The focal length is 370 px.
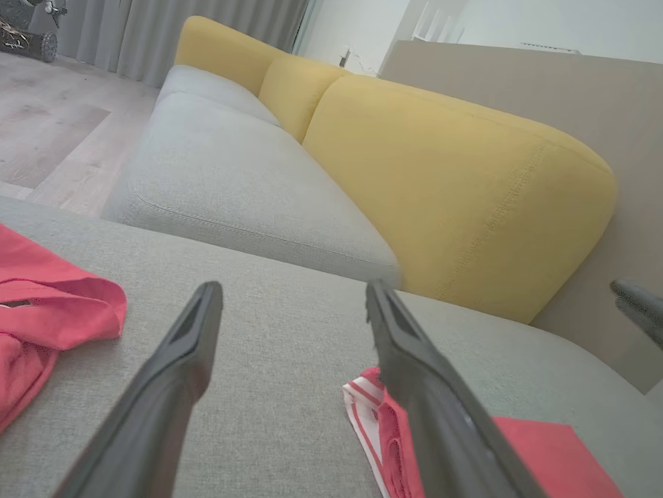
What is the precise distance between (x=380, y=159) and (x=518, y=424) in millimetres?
809

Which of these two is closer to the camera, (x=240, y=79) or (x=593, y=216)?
(x=593, y=216)

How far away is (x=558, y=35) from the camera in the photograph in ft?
4.417

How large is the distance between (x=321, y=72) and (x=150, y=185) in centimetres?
130.5

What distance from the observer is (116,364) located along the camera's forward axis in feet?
0.704

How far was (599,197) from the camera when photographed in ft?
2.380

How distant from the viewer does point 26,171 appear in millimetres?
1054

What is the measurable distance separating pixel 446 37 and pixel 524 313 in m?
1.493

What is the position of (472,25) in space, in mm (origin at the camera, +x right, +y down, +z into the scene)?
(636, -1017, 1741)

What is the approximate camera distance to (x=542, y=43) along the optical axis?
139.9cm

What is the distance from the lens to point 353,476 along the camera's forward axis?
22.3 centimetres

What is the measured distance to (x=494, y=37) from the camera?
1605mm

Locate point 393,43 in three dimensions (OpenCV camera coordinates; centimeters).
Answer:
(29.1, -97.5, 178.9)

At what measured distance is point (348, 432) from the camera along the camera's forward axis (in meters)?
0.251

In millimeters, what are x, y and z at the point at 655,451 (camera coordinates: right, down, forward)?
(372, 232, 432)

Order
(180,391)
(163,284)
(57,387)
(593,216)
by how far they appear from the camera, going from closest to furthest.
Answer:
1. (180,391)
2. (57,387)
3. (163,284)
4. (593,216)

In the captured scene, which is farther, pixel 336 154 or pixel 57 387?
pixel 336 154

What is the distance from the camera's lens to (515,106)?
1.095 metres

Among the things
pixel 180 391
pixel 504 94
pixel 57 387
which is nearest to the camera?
pixel 180 391

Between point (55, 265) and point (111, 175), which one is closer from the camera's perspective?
point (55, 265)

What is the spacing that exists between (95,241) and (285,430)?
249mm

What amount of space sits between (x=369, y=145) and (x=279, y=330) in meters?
0.877

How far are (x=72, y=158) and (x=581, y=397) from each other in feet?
5.171
